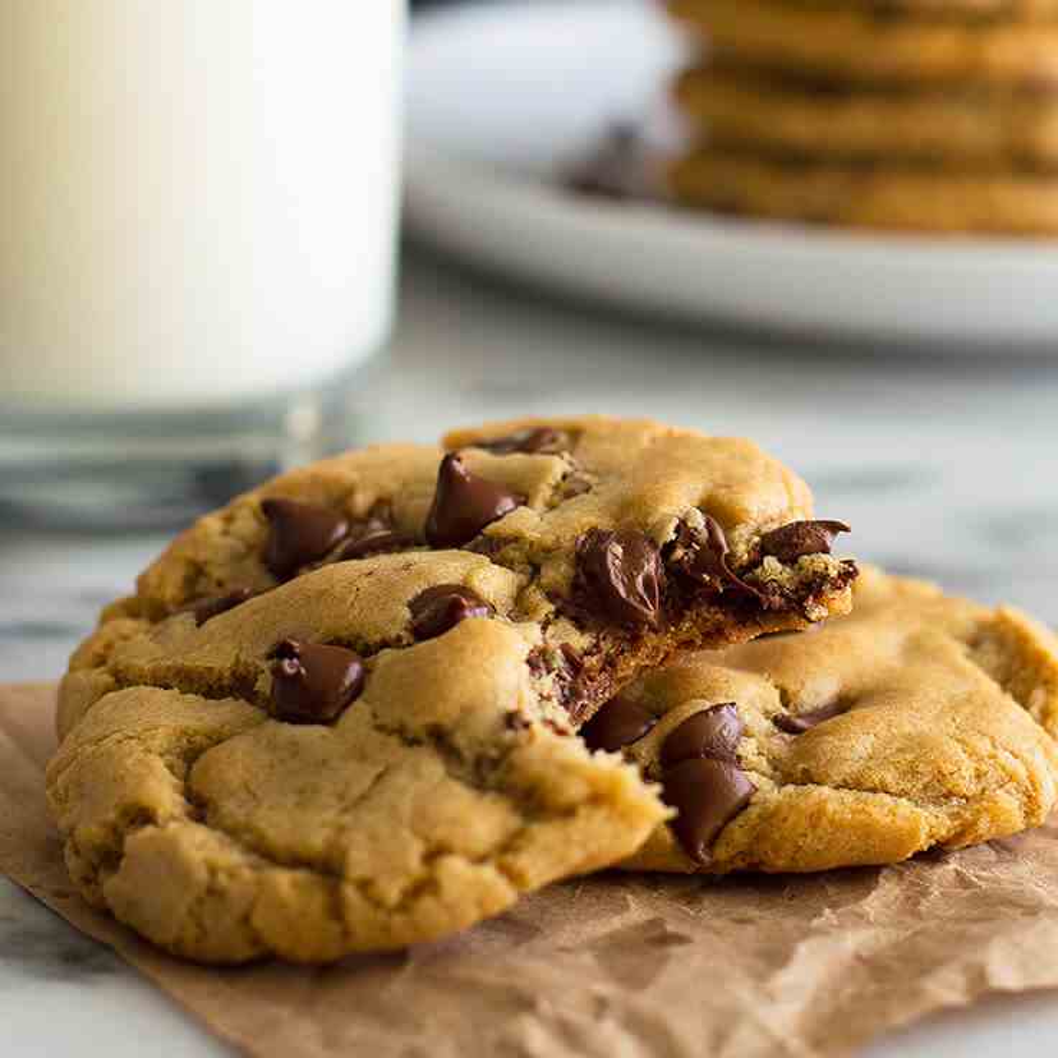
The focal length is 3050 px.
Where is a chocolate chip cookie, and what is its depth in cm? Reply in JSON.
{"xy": [410, 677], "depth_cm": 29.9}
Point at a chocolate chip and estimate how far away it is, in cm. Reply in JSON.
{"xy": [705, 801], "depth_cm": 30.6}
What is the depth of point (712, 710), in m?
0.314
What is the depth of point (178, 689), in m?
0.316
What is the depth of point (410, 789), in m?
0.289
